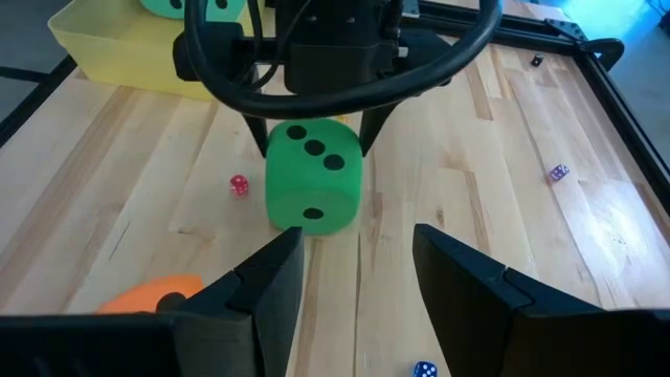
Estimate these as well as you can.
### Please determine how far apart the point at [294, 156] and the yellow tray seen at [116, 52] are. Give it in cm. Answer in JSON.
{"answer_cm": 25.5}

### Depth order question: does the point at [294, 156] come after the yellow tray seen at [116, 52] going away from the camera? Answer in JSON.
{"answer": false}

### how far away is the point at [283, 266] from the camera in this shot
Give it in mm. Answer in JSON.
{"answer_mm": 78}

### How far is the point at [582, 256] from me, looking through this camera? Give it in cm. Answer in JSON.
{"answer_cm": 34.1}

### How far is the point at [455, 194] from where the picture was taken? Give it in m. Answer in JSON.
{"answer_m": 0.369}

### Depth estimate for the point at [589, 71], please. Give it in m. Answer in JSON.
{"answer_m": 0.535}

